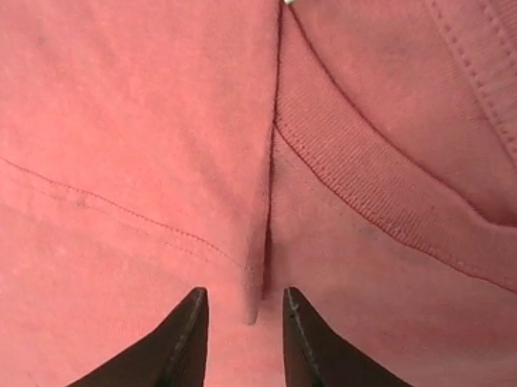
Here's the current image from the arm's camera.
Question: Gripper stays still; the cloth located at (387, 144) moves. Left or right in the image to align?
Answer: left

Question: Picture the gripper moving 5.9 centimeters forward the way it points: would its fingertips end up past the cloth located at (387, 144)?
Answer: yes

